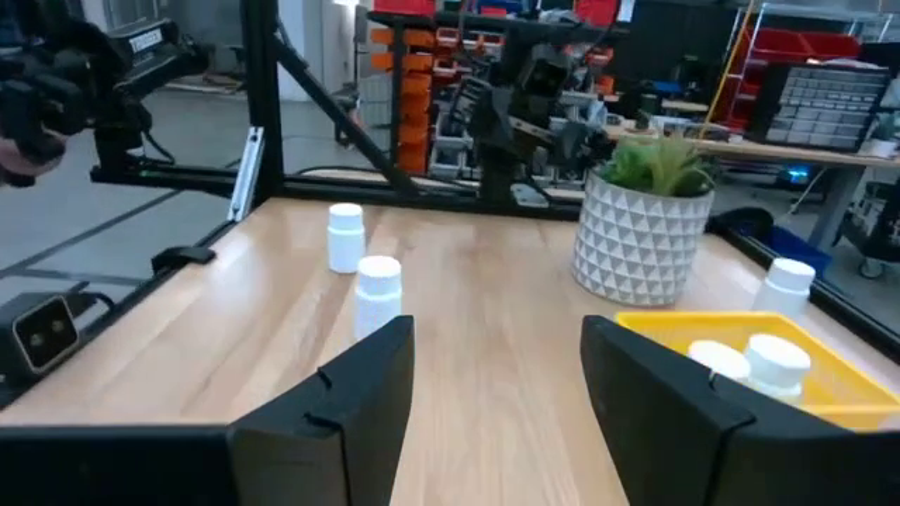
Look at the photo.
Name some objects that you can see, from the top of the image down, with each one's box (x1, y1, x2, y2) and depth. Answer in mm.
1. orange storage bin: [370, 28, 436, 48], 2223 mm
2. red plastic bin: [737, 28, 813, 62], 3998 mm
3. red plastic bin: [802, 32, 861, 60], 3834 mm
4. orange storage bin: [371, 52, 433, 72], 2393 mm
5. orange storage bin: [402, 73, 432, 97], 2370 mm
6. green succulent plant: [598, 136, 714, 197], 455 mm
7. orange storage bin: [398, 142, 428, 174], 2575 mm
8. white geometric planter: [572, 173, 714, 306], 473 mm
9. wooden workbench: [0, 200, 900, 506], 333 mm
10. white plastic bottle: [328, 204, 366, 274], 488 mm
11. blue plastic bin: [768, 226, 832, 278], 2613 mm
12. white plastic bottle: [354, 256, 402, 342], 370 mm
13. white plastic bottle: [752, 259, 816, 320], 457 mm
14. yellow tray: [617, 312, 900, 432], 328 mm
15. white plastic bottle: [744, 333, 811, 403], 297 mm

